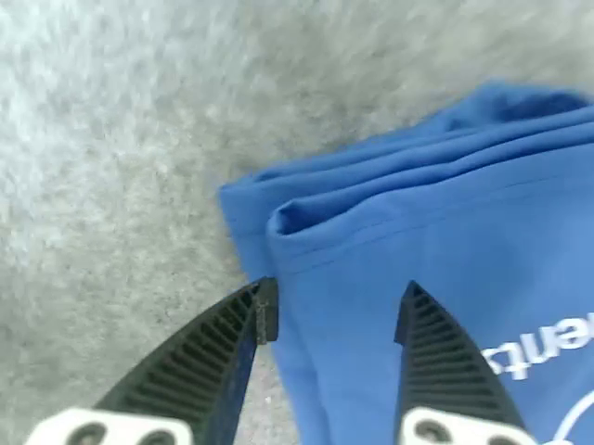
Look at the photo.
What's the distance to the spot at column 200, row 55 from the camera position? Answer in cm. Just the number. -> 15
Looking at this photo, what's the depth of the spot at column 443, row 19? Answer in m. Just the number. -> 0.15
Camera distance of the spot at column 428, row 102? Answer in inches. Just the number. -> 6
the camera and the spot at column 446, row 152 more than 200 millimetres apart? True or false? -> False.
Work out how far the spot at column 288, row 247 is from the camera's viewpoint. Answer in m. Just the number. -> 0.14
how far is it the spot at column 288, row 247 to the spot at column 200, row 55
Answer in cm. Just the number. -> 8
